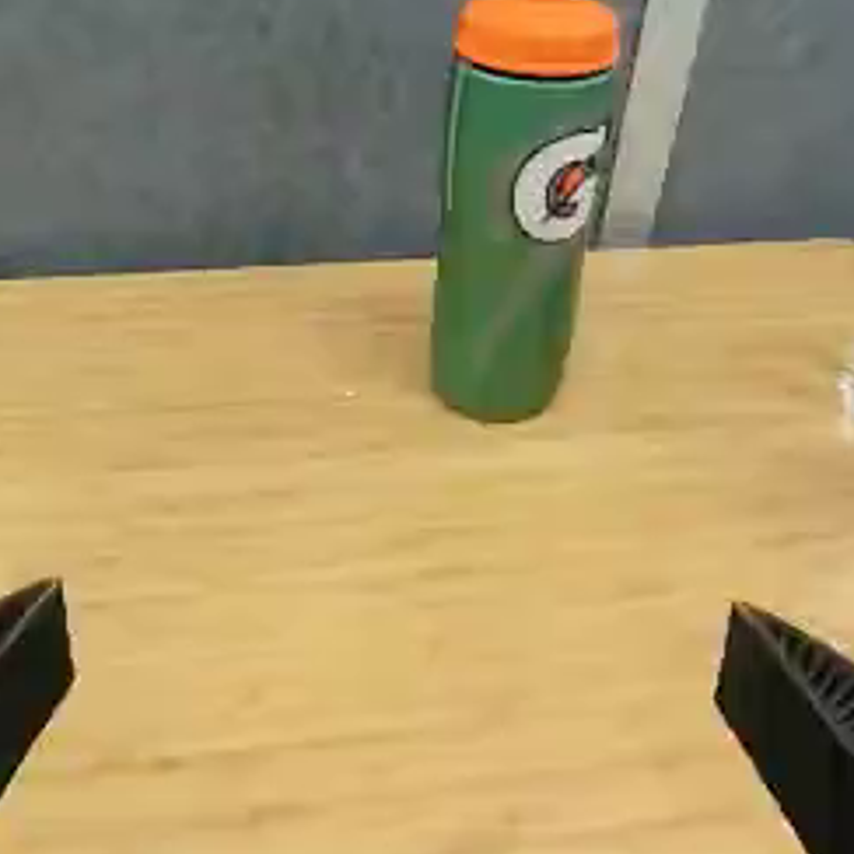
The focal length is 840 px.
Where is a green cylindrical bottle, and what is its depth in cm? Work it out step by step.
Location: (495, 271)
Edges: (442, 183), (599, 198)
Apparent size = sqrt((599 - 442)^2 + (198 - 183)^2) = 158 px
Real size ≈ 7.3 cm
Distance from the camera = focal length * real size / apparent size = 840 * 7.3 / 158 = 38.8 cm
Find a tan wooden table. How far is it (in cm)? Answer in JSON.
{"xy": [292, 708], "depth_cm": 33.0}
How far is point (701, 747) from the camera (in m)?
0.32
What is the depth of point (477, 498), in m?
0.42
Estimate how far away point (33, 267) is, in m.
0.59
